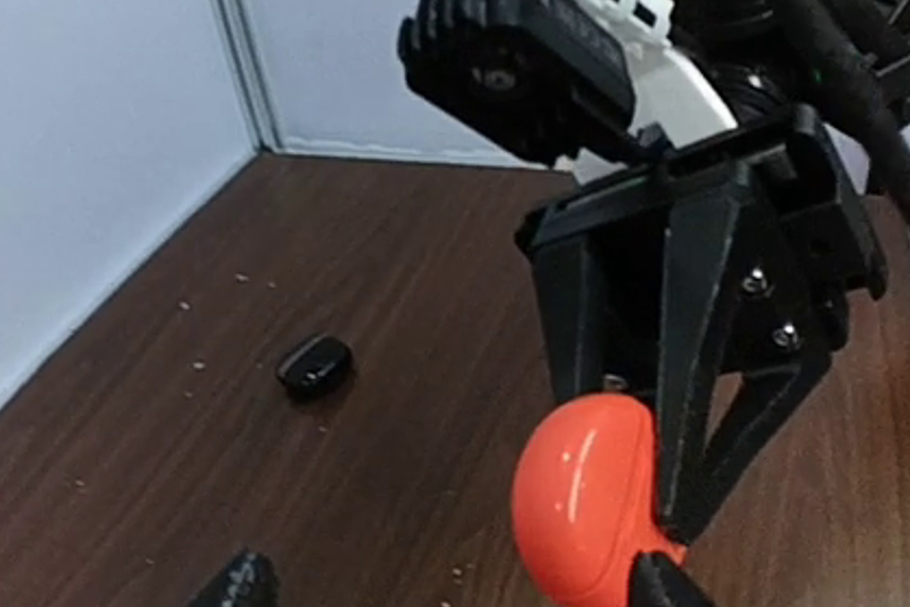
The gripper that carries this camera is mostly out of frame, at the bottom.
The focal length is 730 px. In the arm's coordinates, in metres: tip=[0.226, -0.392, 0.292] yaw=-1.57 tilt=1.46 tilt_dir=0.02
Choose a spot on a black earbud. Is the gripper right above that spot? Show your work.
Black earbud: pixel (312, 362)
Where the gripper would land: below the picture
Error right in the picture ≈ -0.142 m
Error up in the picture ≈ 0.331 m
Picture right, in the arm's axes = (cos(yaw), sin(yaw)) = (cos(-1.57), sin(-1.57)) = (0.001, -1.000)
Picture up, in the arm's axes = (-sin(yaw), cos(yaw)) = (1.000, 0.001)
Move = error right · picture right + error up · picture up = -0.142 · (0.001, -1.000) + 0.331 · (1.000, 0.001) = (0.331, 0.142) m
Target = tip + move = (0.226, -0.392) + (0.331, 0.142) = (0.557, -0.250) m
Length of the move = √(0.331² + 0.142²) = 0.360 m
Lined up (within 0.02 m)? 0.360 ≥ 0.02, so no
